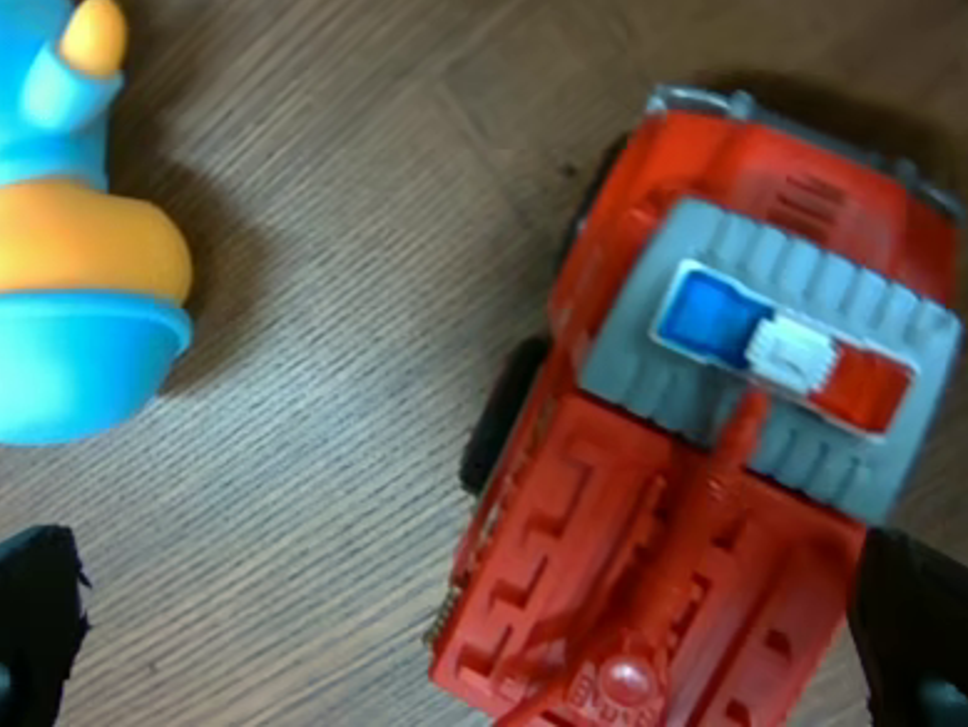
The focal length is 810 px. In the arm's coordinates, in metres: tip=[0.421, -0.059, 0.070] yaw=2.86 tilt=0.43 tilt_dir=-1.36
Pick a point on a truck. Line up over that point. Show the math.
Truck: at (693, 449)
Where the gripper would land: (481, 530)
Offset right in the picture ~ 0.026 m
Offset up in the picture ~ 0.013 m
Picture right, in the arm's axes = (cos(yaw), sin(yaw)) = (cos(2.86), sin(2.86)) = (-0.961, 0.278)
Picture up, in the arm's axes = (-sin(yaw), cos(yaw)) = (-0.278, -0.961)
Move = offset right * picture right + offset up * picture up = 0.026 * (-0.961, 0.278) + 0.013 * (-0.278, -0.961) = (-0.029, -0.005) m
New position = tip + move = (0.421, -0.059) + (-0.029, -0.005) = (0.392, -0.064) m
Length of the move = sqrt((-0.029)**2 + (-0.005)**2) = 0.029 m
Already lined up (within 0.02 m)? 0.029 >= 0.02, so no
